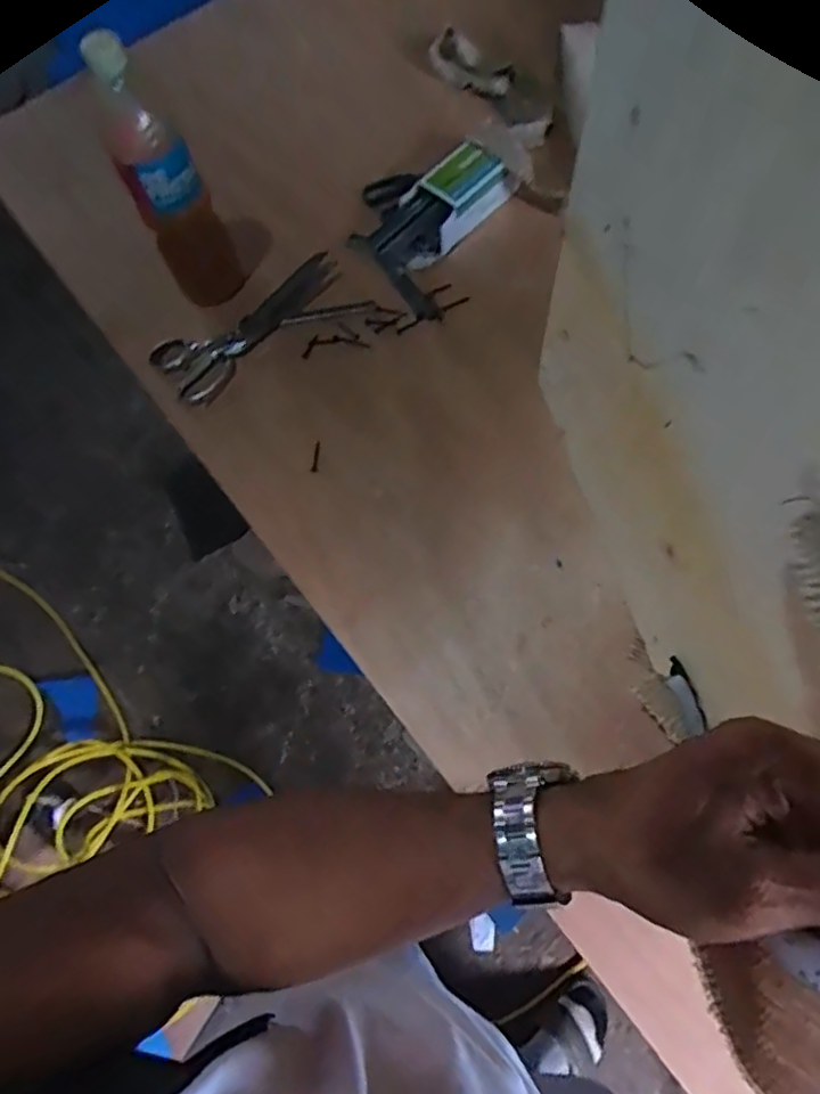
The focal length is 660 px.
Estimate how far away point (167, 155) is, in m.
0.632
